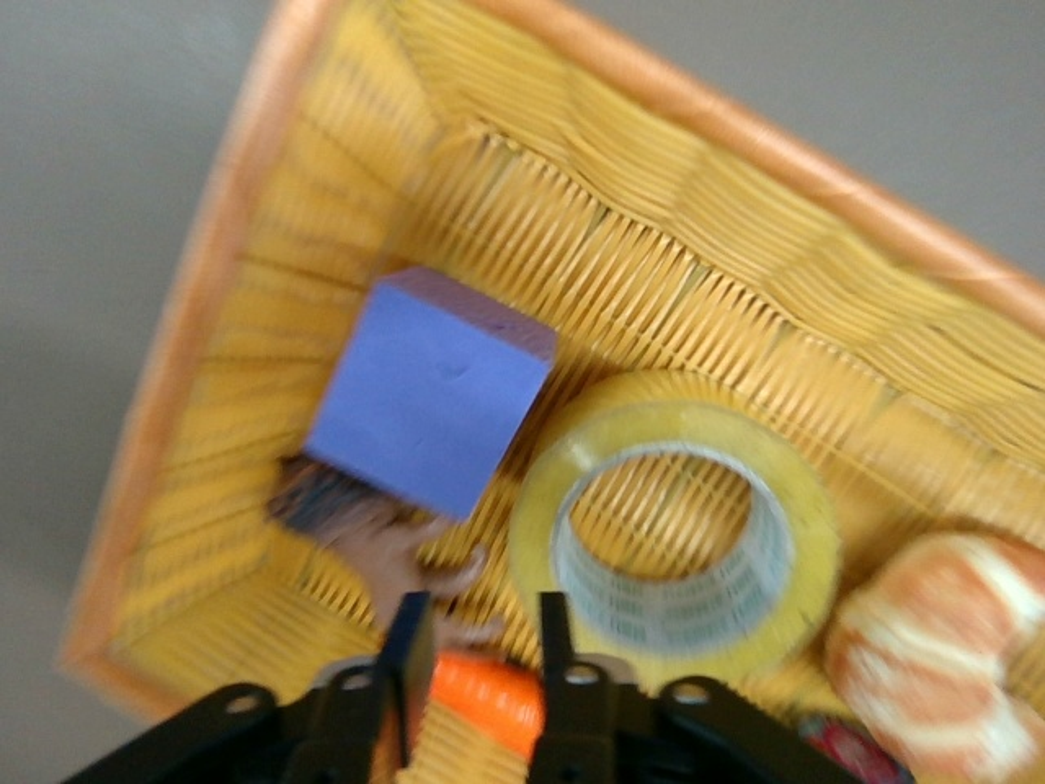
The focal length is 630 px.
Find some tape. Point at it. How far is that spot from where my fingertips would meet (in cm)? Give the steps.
Where the fingertips would meet: pixel (484, 624), depth ~ 16.4 cm
Tape: pixel (727, 619), depth ~ 23.3 cm
Forward = object depth - fingertip depth = 23.3 - 16.4 = 6.9 cm
Right of the fingertips ~ 8.5 cm
Down from the fingertips ~ 2.4 cm
Total distance = sqrt(forward**2 + right**2 + down**2) = sqrt(6.9**2 + 8.5**2 + 2.4**2) = 11.2 cm
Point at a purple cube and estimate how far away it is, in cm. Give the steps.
Position in the image: (441, 374)
Edges: (347, 351), (515, 431)
Apparent span = sqrt((515 - 347)**2 + (431 - 351)**2) = 186 px
Physical span ~ 5.8 cm
Depth = focal length * physical span / apparent span = 630 * 5.8 / 186 = 19.6 cm
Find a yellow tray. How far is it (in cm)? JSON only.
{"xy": [502, 146], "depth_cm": 22.9}
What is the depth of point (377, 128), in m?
0.207
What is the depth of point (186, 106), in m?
0.249
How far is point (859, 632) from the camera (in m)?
0.231
